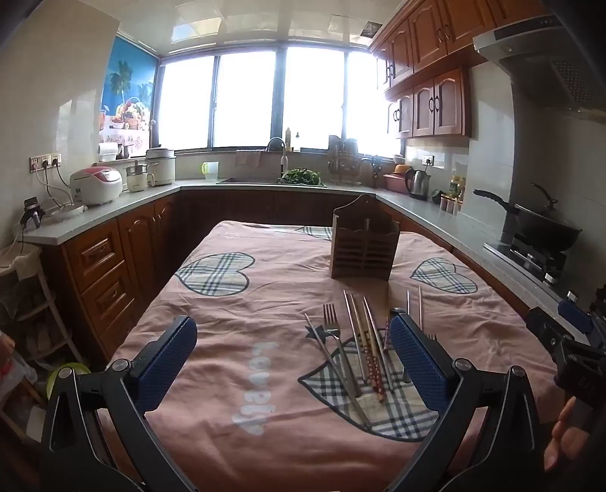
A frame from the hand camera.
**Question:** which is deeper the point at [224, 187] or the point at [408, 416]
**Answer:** The point at [224, 187].

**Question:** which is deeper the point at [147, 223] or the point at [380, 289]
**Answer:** The point at [147, 223].

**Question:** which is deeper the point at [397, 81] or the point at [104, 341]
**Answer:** The point at [397, 81].

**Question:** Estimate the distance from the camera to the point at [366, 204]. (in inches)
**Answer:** 20.2 inches.

